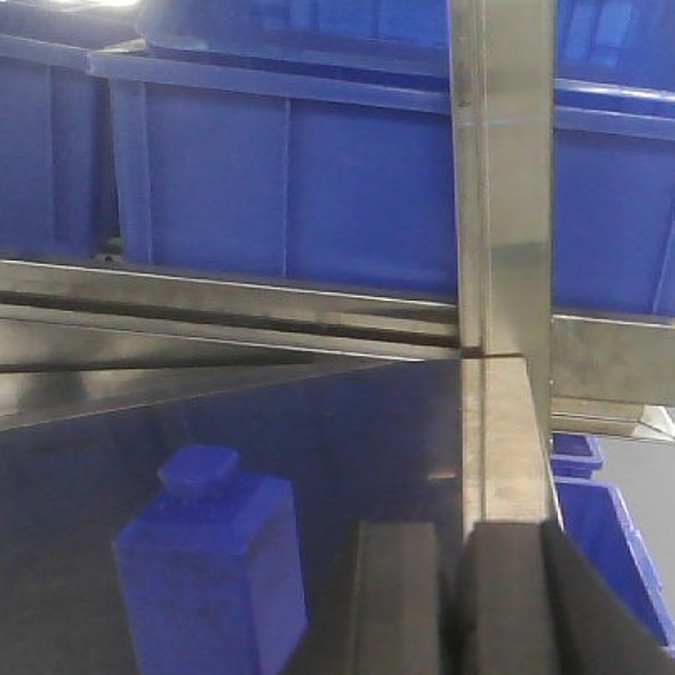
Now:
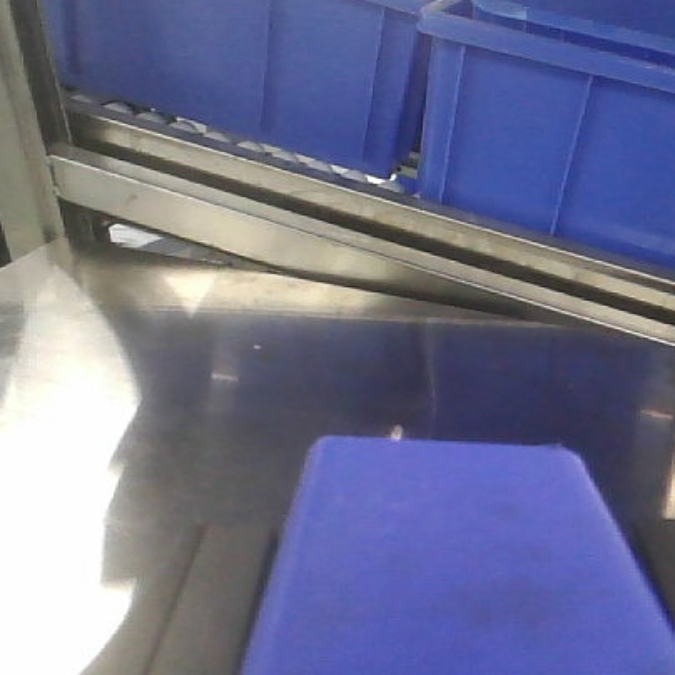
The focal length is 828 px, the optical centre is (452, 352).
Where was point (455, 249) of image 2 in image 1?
[178, 311]
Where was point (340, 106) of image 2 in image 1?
[15, 182]
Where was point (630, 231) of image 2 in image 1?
[366, 259]
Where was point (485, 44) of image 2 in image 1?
[168, 82]
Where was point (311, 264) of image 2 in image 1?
[1, 356]
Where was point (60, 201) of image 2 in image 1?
out of view
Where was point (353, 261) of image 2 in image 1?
[54, 342]
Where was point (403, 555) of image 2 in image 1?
out of view
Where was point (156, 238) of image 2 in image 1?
out of view
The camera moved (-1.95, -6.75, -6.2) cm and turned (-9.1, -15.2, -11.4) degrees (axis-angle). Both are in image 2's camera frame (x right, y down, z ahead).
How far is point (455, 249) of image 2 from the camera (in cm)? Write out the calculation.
Match in image 1: (178, 311)
Lens distortion: small
Corrected for the turn = (178, 311) rotated by (9.1, 15.2, 11.4) degrees = (428, 151)
Shift in y = 151 − 249 = -98 px
Pixels from centre = 151 − 352 = -201 px
Depth = (focal length × move down − pixels from centre × move ahead) / shift = (828 × (-6.75) − (-201) × (-6.2)) / (-98) = (-5589 − 1246.2) / (-98) = -6835.2 / (-98) = 69.7 cm
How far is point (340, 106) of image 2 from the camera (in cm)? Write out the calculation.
Match in image 1: (15, 182)
Lens distortion: small
Corrected for the turn = (15, 182) rotated by (9.1, 15.2, 11.4) degrees = (303, 2)
Shift in y = 2 − 106 = -104 px
Pixels from centre = 2 − 352 = -350 px
Depth = (focal length × move down − pixels from centre × move ahead) / shift = (828 × (-6.75) − (-350) × (-6.2)) / (-104) = (-5589 − 2170) / (-104) = -7759 / (-104) = 74.6 cm
